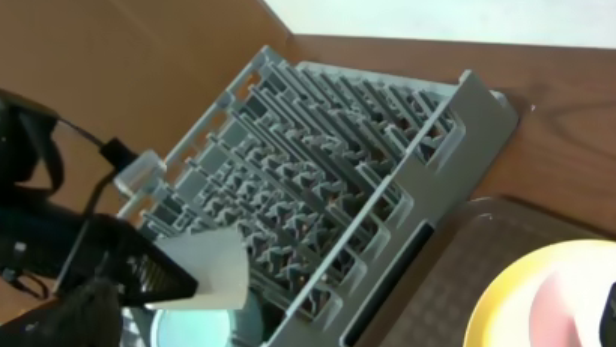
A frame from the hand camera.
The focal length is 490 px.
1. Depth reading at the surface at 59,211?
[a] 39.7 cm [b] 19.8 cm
a
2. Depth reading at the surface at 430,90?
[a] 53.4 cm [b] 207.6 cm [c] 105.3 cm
a
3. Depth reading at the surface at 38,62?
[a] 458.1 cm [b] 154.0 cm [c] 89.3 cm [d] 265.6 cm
c
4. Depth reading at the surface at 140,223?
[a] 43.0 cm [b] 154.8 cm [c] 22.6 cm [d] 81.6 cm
d
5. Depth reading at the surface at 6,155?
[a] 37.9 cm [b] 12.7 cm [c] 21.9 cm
a
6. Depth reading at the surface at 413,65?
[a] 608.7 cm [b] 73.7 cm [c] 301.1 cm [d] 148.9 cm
b
